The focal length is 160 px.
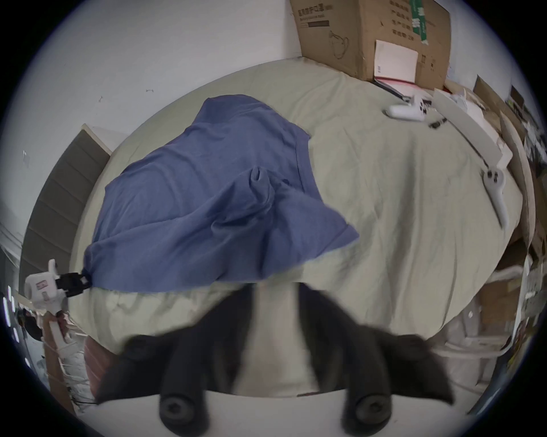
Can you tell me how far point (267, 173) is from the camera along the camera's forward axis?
0.214m

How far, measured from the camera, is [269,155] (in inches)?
9.46

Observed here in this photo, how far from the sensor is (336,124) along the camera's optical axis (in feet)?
0.811

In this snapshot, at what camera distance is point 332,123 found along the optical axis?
250 mm

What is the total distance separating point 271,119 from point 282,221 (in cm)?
22.3

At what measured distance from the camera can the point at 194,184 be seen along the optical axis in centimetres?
25.1

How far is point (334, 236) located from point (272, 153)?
0.159 m

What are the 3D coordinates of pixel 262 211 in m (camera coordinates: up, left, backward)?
(0.008, 0.013, -0.190)

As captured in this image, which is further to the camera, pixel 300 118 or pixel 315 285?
pixel 300 118

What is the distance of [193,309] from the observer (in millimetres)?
163

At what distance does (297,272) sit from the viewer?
15.9cm

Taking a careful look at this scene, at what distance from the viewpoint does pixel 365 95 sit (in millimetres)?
289

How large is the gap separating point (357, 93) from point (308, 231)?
40.4 cm

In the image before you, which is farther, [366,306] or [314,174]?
[314,174]

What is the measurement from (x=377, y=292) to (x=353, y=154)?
0.188 m

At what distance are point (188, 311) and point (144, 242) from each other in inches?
5.68

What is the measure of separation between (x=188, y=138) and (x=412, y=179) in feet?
1.535

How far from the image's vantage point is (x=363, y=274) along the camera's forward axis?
14.2 centimetres

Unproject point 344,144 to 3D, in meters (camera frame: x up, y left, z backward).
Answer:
(0.118, -0.112, -0.223)

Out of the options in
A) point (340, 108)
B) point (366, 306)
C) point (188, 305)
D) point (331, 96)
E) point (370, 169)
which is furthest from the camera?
point (331, 96)

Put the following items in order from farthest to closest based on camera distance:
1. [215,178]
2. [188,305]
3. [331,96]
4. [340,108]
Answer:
[331,96] → [340,108] → [215,178] → [188,305]

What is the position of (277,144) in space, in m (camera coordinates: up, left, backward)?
(0.121, -0.007, -0.247)
